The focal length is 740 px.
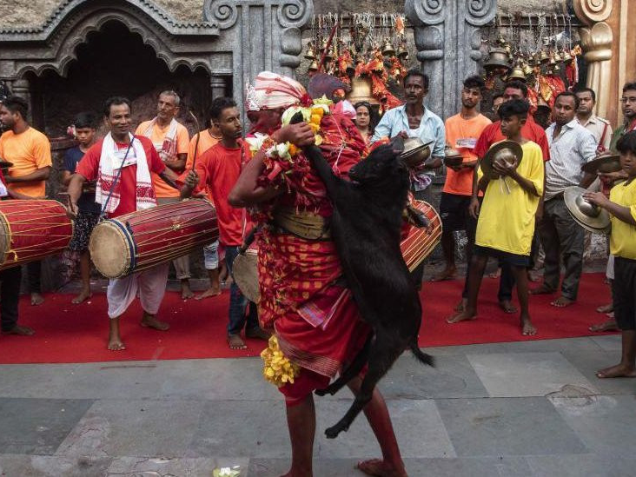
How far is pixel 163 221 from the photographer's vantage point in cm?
544

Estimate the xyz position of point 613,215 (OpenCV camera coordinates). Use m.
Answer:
(1.85, -0.14, 4.65)

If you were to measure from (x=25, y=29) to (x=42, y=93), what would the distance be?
1003 mm

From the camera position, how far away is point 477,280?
5915mm

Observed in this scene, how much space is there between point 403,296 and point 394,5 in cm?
910

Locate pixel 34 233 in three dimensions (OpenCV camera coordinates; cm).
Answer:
(-215, -4, 553)

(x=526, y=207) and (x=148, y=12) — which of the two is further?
(x=148, y=12)

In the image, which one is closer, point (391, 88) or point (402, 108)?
point (402, 108)

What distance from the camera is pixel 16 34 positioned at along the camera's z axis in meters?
7.38

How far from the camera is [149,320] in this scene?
605cm

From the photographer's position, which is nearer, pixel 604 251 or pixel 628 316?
pixel 628 316

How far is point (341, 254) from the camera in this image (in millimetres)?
2983

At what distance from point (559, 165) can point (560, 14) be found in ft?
10.0

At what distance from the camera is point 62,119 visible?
8.49 metres

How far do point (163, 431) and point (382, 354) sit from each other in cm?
167

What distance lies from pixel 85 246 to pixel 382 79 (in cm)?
370

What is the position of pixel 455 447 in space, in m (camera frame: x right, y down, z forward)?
(0.71, 1.08, 3.82)

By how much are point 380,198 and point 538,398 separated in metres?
2.11

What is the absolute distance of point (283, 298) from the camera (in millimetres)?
3181

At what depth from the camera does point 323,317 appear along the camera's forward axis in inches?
122

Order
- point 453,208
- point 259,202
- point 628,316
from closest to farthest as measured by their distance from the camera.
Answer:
point 259,202
point 628,316
point 453,208

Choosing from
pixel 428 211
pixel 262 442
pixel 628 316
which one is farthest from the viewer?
pixel 428 211

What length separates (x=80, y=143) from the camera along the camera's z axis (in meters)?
7.09
